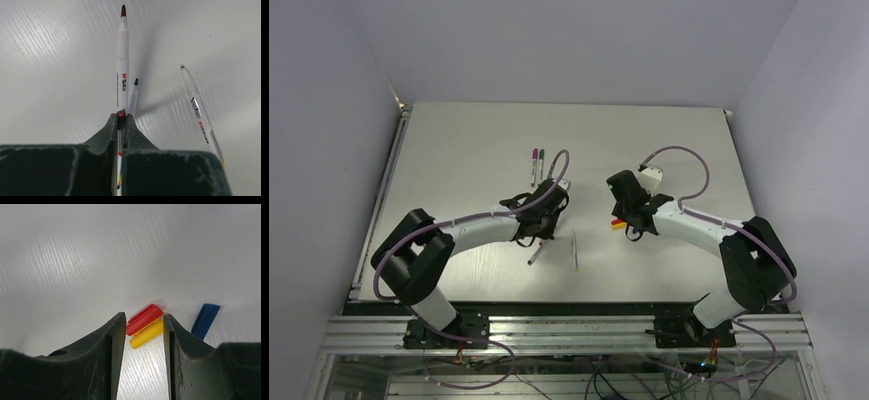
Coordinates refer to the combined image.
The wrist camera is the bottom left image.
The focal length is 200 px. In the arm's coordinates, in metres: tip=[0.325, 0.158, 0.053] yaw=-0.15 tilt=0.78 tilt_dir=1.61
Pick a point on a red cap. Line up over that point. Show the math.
Red cap: at (145, 319)
Going straight down, the gripper lands at: (156, 306)
Error right in the picture: about -0.010 m
Error up in the picture: about -0.013 m
Picture right, in the arm's axes = (cos(yaw), sin(yaw)) = (cos(-0.15), sin(-0.15)) = (0.989, -0.149)
Picture up, in the arm's axes = (-sin(yaw), cos(yaw)) = (0.149, 0.989)
Move = error right * picture right + error up * picture up = -0.010 * (0.989, -0.149) + (-0.013) * (0.149, 0.989) = (-0.012, -0.011) m
New position = tip + move = (0.325, 0.158) + (-0.012, -0.011) = (0.313, 0.147) m
Length of the move = sqrt((-0.012)^2 + (-0.011)^2) = 0.016 m
Already lined up (within 0.02 m)? 0.016 < 0.02, so yes
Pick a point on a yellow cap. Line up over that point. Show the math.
Yellow cap: at (146, 334)
Going straight down, the gripper lands at: (156, 306)
Error right in the picture: about -0.009 m
Error up in the picture: about -0.028 m
Picture right, in the arm's axes = (cos(yaw), sin(yaw)) = (cos(-0.15), sin(-0.15)) = (0.989, -0.149)
Picture up, in the arm's axes = (-sin(yaw), cos(yaw)) = (0.149, 0.989)
Move = error right * picture right + error up * picture up = -0.009 * (0.989, -0.149) + (-0.028) * (0.149, 0.989) = (-0.013, -0.026) m
New position = tip + move = (0.325, 0.158) + (-0.013, -0.026) = (0.312, 0.132) m
Length of the move = sqrt((-0.013)^2 + (-0.026)^2) = 0.029 m
Already lined up (within 0.02 m)? 0.029 >= 0.02, so no
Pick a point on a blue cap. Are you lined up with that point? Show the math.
Blue cap: at (206, 320)
Going straight down, the gripper lands at: (156, 306)
Error right in the picture: about 0.046 m
Error up in the picture: about -0.012 m
Picture right, in the arm's axes = (cos(yaw), sin(yaw)) = (cos(-0.15), sin(-0.15)) = (0.989, -0.149)
Picture up, in the arm's axes = (-sin(yaw), cos(yaw)) = (0.149, 0.989)
Move = error right * picture right + error up * picture up = 0.046 * (0.989, -0.149) + (-0.012) * (0.149, 0.989) = (0.044, -0.019) m
New position = tip + move = (0.325, 0.158) + (0.044, -0.019) = (0.369, 0.139) m
Length of the move = sqrt(0.044^2 + (-0.019)^2) = 0.048 m
Lined up (within 0.02 m)? 0.048 >= 0.02, so no
